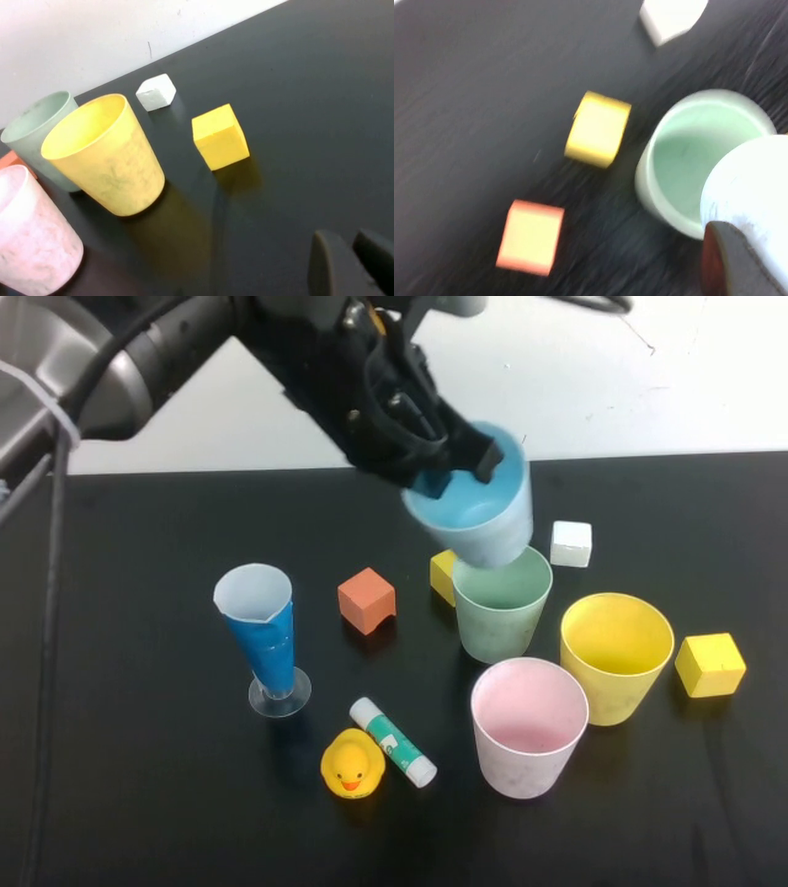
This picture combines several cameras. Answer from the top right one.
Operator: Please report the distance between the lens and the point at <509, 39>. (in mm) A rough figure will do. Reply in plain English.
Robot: 342 mm, roughly.
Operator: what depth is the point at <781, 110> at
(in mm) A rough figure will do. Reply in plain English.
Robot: Somewhere near 348 mm.
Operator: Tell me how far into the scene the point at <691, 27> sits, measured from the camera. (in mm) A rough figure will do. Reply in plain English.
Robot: 360 mm.
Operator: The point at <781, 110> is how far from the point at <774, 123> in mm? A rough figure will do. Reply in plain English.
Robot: Estimated: 14 mm.
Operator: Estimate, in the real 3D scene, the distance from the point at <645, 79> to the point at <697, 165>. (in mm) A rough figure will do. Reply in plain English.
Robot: Just about 88 mm.
